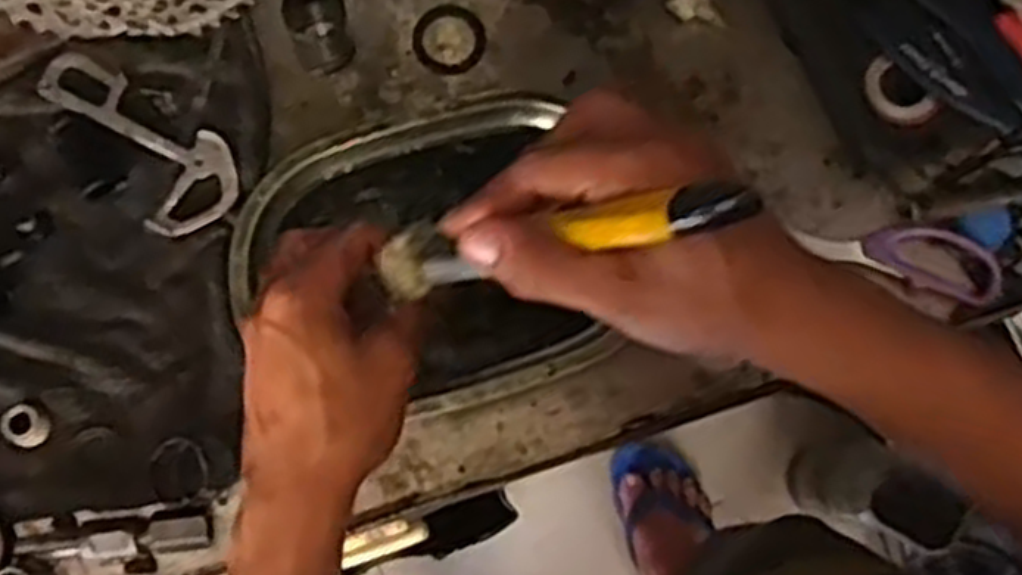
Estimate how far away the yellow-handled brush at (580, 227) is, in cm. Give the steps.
Edges: (378, 274), (753, 189)
Physical size parallel to the image plane ≈ 14.9 cm
Size in pixels = √((753 − 378)² + (274 − 189)²) = 385 px
Focal length ≈ 1130 px
Distance = focal length × physical size / size in pixels = 1130 × 14.9 / 385 = 43.7 cm
